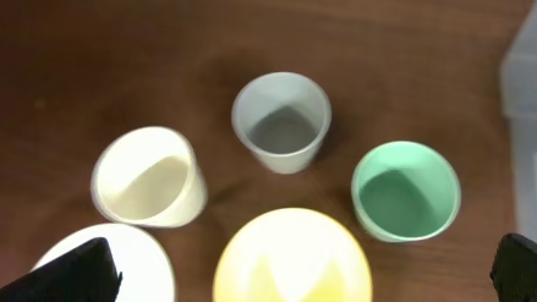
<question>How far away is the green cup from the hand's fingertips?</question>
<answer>291 millimeters.</answer>
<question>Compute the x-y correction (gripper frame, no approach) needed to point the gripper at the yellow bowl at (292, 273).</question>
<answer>14 millimeters to the left, 206 millimeters down.</answer>
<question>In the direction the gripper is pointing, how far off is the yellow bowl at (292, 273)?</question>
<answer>183 millimeters.</answer>
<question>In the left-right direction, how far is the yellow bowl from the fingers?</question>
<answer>14 millimeters to the left.</answer>
